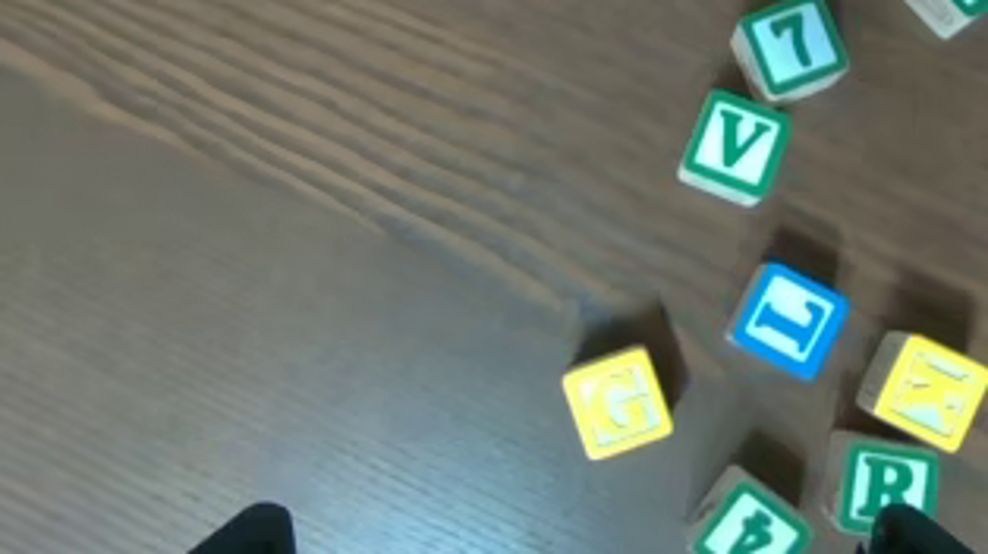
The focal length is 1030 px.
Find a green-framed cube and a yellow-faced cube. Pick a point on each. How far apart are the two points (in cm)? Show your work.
Green-framed cube: pixel (788, 45), depth ≈ 35.0 cm
Yellow-faced cube: pixel (618, 407), depth ≈ 34.2 cm
Gap across the image ≈ 13.5 cm
Depth gap = 35.0 - 34.2 = 0.8 cm
Total distance = √(gap across the image² + depth gap²) = √(13.5² + 0.8²) = 13.5 cm
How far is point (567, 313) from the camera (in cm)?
37.6
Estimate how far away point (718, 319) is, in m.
0.372
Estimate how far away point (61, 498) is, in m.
0.380
